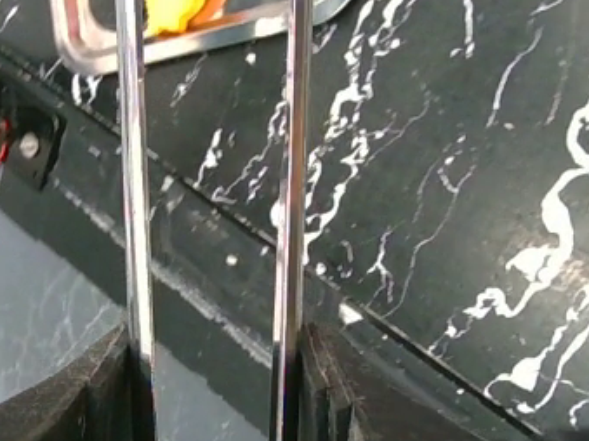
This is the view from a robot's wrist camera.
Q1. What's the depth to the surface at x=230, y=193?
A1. 46.5 cm

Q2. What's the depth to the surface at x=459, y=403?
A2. 39.8 cm

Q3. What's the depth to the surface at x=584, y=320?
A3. 35.7 cm

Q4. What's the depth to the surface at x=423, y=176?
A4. 39.4 cm

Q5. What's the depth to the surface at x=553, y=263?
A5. 36.2 cm

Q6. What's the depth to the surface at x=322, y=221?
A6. 43.1 cm

